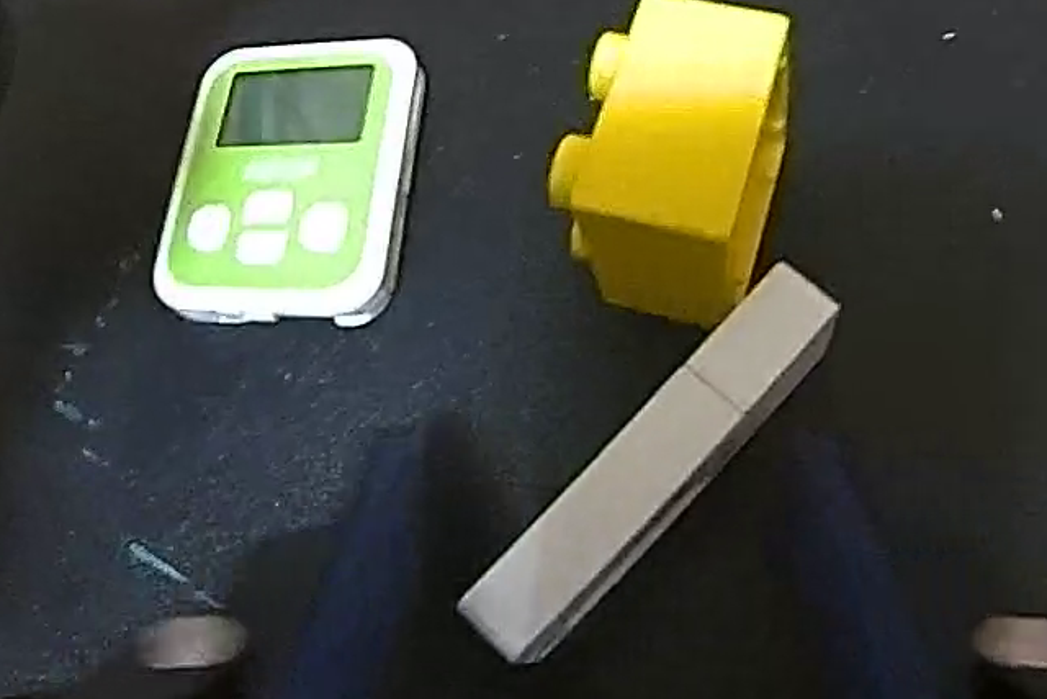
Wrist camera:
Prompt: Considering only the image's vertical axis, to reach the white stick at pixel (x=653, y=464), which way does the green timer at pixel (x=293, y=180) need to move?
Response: Down.

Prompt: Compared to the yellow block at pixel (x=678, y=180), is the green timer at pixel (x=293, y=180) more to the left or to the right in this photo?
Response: Left.

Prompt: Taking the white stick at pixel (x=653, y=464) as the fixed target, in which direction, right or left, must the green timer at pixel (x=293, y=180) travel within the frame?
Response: Right.

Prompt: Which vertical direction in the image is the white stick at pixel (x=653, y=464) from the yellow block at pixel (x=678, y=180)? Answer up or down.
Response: Down.

